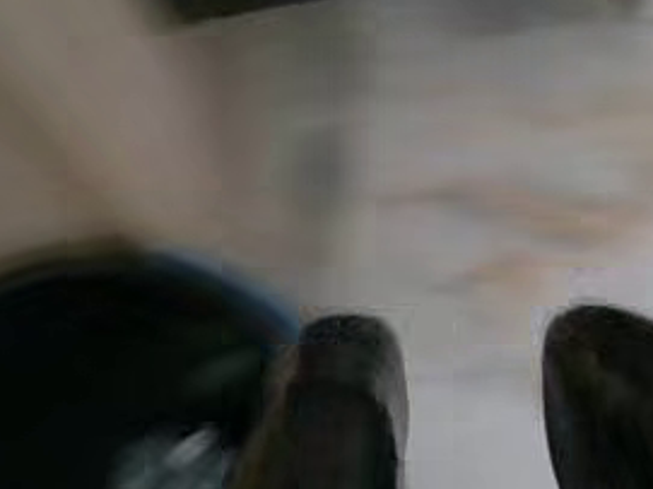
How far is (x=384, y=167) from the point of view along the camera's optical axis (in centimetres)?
83.4

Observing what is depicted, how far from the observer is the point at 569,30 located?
0.848m

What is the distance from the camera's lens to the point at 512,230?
0.794 meters

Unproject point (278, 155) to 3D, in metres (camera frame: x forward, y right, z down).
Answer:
(0.855, -0.041, -0.076)

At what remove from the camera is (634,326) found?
0.084 meters

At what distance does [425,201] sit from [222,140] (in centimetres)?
18.8

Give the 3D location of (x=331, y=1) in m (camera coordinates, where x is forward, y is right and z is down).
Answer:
(0.904, 0.005, -0.221)

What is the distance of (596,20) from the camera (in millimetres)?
846

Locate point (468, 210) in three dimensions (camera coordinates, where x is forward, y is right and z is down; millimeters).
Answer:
(806, 118, -27)

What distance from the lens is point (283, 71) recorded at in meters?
0.886

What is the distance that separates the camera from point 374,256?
806 mm

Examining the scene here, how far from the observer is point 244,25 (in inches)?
35.76

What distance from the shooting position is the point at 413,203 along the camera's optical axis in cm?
81.7
